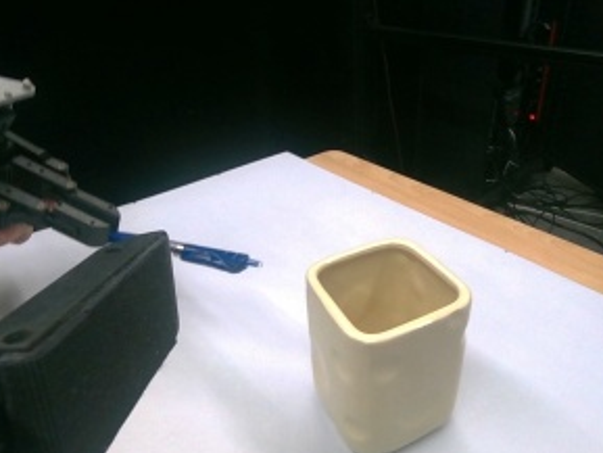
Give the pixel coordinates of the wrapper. no wrapper in this image
Depth of the spot at pixel [491, 92] from the viewer in m? Leave out the unit. 1.46
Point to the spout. not in this picture
Please report the distance between the lens and the cup. I need it in m. Leave out the unit. 0.23
